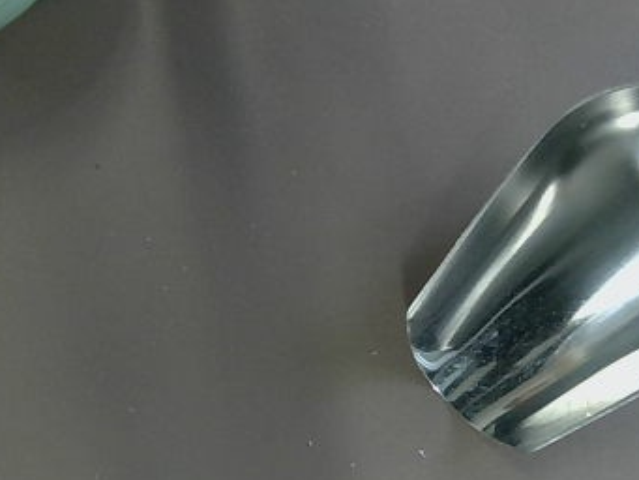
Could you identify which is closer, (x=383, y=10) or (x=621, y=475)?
(x=621, y=475)

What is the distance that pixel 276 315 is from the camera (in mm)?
341

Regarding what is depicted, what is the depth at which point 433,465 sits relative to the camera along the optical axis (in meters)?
0.329

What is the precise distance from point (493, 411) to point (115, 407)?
0.148m

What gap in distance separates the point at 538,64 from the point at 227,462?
196 millimetres

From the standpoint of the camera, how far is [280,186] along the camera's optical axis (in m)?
0.344

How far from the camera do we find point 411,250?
33.5 centimetres

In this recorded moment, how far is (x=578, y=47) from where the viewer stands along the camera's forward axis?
1.081ft

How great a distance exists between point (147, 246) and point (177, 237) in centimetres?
1.2

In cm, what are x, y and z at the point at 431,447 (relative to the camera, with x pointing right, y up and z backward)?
(4.3, -8.0, -32.9)

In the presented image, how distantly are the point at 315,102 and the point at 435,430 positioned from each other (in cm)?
13.6

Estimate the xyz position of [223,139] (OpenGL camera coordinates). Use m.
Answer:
(-0.037, 0.039, -0.348)

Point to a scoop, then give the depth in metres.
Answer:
[613,269], 0.300 metres

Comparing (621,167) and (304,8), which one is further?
(304,8)

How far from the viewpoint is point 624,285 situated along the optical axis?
29.9 cm

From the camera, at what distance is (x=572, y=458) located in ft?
1.052

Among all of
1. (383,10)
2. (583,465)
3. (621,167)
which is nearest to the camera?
(621,167)

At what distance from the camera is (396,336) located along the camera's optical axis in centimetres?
33.4
